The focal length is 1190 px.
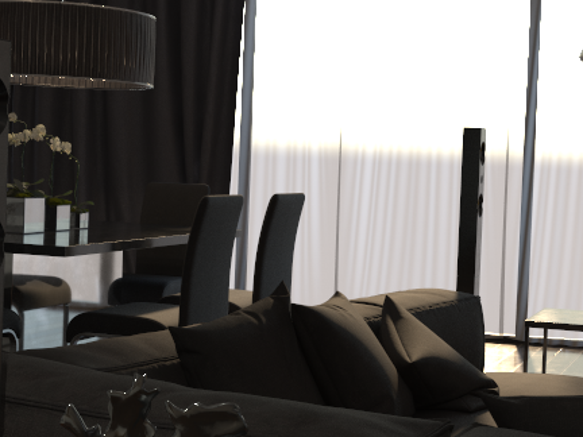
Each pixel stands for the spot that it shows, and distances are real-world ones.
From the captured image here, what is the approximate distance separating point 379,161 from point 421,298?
150 inches

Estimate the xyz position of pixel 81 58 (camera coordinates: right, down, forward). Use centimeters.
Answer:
(-86, -66, 497)

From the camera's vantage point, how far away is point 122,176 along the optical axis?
7.97 meters

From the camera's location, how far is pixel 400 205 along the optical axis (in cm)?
767

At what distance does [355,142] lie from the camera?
778 centimetres

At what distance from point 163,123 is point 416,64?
1.70 meters

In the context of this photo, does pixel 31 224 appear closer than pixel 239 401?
No

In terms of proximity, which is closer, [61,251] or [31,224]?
[61,251]

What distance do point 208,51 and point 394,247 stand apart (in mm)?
1779

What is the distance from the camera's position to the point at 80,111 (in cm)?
795

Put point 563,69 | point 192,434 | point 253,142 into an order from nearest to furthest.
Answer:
point 192,434, point 563,69, point 253,142

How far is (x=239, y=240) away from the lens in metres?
8.00

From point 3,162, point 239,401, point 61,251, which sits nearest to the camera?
point 3,162

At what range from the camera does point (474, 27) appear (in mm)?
7522

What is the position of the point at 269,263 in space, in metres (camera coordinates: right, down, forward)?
(-0.09, 0.20, 5.27)

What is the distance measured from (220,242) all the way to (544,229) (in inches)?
129

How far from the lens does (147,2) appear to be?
791cm

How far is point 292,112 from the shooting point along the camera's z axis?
7887 mm

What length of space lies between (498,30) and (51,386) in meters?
5.77

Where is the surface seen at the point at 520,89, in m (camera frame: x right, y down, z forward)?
(1.45, -0.82, 7.43)

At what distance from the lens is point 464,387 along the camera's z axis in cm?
324

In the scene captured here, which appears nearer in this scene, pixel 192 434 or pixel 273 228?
pixel 192 434

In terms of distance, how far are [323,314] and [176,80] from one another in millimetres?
5227
